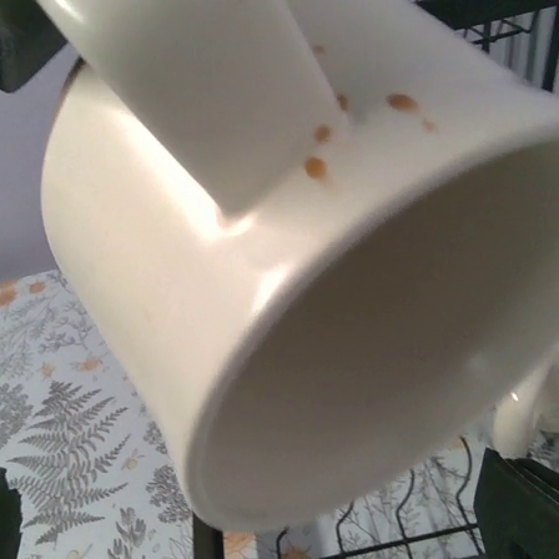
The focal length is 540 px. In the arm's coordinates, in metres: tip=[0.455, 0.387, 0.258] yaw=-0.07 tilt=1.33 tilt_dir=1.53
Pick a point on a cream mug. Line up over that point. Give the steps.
Cream mug: pixel (340, 211)
Spot straight below the gripper: (258, 494)
Gap right in the image ≈ 0.017 m
Gap up in the image ≈ -0.005 m (measured in the arm's xy plane; from this camera angle, the point appears above the landing spot)
Image right, in the arm's axes = (cos(yaw), sin(yaw)) = (cos(-0.07), sin(-0.07)) = (0.998, -0.070)
Image up, in the arm's axes = (-sin(yaw), cos(yaw)) = (0.070, 0.998)
Move = gap right × image right + gap up × image up = 0.017 × (0.998, -0.070) + (-0.005) × (0.070, 0.998) = (0.017, -0.006) m
Target = tip + move = (0.455, 0.387) + (0.017, -0.006) = (0.472, 0.381) m
Distance to move = √(0.017² + (-0.006)²) = 0.018 m
Lined up already (within 0.02 m)? 0.018 < 0.02, so yes
